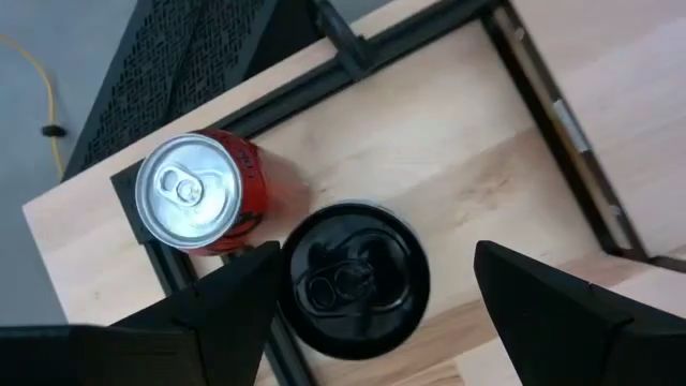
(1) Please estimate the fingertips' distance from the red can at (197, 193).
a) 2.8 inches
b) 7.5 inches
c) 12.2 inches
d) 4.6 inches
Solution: d) 4.6 inches
